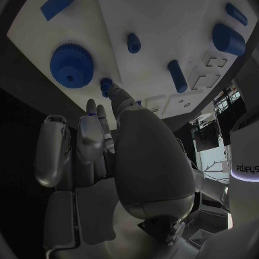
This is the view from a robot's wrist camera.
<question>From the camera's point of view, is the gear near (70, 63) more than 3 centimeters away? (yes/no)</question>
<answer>yes</answer>
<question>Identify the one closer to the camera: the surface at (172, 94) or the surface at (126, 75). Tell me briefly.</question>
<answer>I'd say the surface at (126, 75).</answer>
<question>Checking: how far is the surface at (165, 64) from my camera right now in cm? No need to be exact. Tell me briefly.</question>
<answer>I'd estimate 11 centimeters.</answer>
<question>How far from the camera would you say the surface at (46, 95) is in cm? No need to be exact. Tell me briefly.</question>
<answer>Estimated at 13 centimeters.</answer>
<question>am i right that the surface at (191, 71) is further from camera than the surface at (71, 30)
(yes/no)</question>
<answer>yes</answer>
